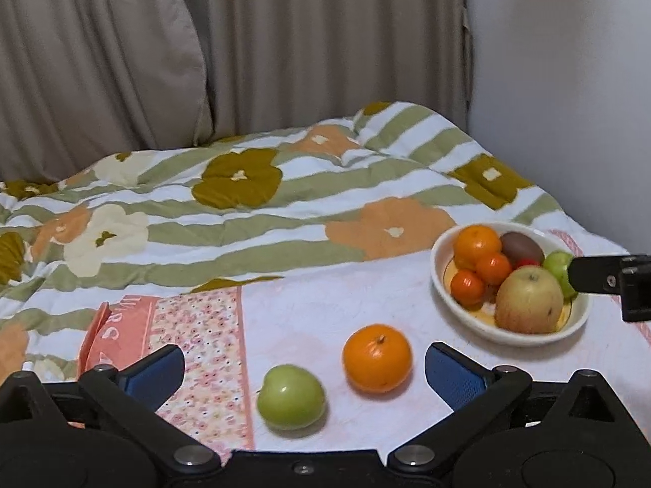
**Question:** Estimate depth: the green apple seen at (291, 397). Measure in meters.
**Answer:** approx. 0.278 meters

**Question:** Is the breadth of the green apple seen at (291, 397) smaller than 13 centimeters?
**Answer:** yes

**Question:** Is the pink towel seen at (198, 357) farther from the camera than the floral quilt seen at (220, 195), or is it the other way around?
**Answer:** the floral quilt

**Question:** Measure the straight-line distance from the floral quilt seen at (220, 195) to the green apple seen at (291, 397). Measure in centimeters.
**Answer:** approx. 78.7 centimeters

